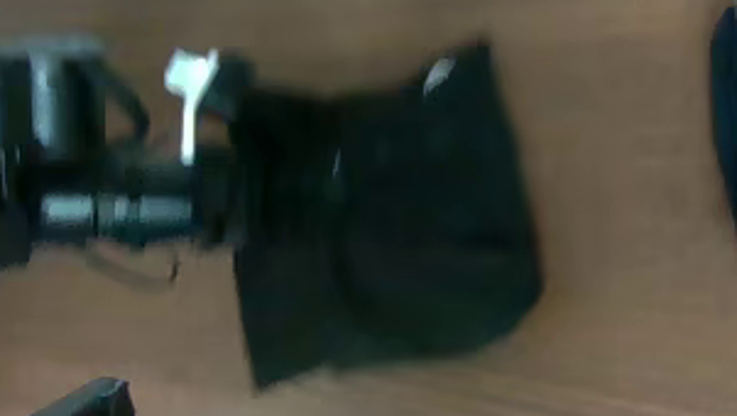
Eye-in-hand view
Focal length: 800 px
The actual distance between pixel x=446, y=228 and pixel x=424, y=62 is close to 0.149 m.
Of pixel x=47, y=299 and pixel x=231, y=346, the camera is farther from pixel x=47, y=299.
Between pixel x=6, y=241 and pixel x=135, y=275, the one more in the foreground is pixel x=6, y=241.
Pixel x=424, y=62 lies at roughly 0.615 m from the camera.
